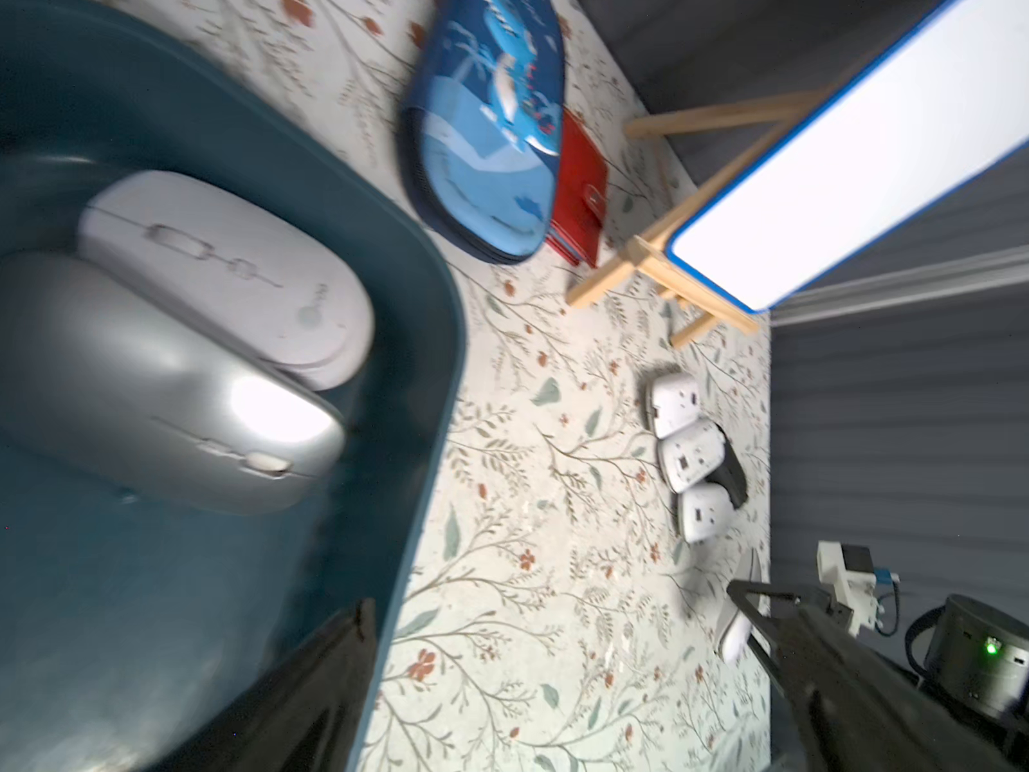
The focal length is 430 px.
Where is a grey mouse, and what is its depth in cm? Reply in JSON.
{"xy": [106, 384], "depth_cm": 12.6}
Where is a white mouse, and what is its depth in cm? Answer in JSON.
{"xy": [209, 255], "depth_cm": 15.9}
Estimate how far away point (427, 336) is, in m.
0.21
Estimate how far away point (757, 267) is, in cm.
38.3
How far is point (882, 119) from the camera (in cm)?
27.4
